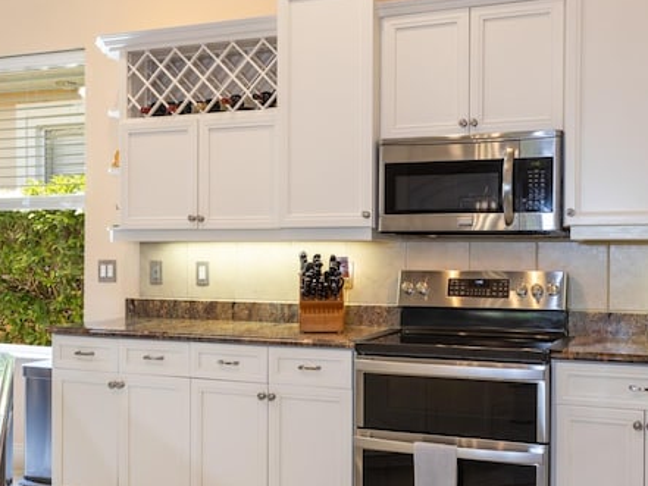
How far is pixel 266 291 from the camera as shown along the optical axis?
3769 mm

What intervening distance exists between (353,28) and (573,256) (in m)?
1.37

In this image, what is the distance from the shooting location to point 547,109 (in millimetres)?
2946

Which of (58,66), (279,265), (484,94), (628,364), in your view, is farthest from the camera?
(58,66)

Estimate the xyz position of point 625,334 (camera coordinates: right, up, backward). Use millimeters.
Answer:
(1269, -384, -3056)

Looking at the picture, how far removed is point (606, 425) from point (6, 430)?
6.80 feet

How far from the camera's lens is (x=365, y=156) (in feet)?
10.5

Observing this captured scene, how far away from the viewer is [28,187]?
4527 mm

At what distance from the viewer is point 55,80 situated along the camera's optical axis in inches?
177

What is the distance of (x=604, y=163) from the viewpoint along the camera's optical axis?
282 cm

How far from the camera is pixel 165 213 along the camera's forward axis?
365 cm

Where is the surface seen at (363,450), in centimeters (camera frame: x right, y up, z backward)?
(16, -81, -287)

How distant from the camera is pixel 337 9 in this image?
3.26 m

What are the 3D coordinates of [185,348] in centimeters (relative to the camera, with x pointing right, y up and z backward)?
(-60, -46, -324)

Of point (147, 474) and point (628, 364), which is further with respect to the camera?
point (147, 474)

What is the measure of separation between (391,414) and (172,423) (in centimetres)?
102

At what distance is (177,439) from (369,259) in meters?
1.20

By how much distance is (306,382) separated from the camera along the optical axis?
3018 mm

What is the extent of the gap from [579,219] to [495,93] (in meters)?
0.62

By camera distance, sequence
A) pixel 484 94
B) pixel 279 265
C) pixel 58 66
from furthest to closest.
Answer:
pixel 58 66 → pixel 279 265 → pixel 484 94

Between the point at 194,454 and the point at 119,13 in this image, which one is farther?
the point at 119,13

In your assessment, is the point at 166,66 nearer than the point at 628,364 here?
No

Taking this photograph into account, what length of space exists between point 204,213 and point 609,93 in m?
1.87
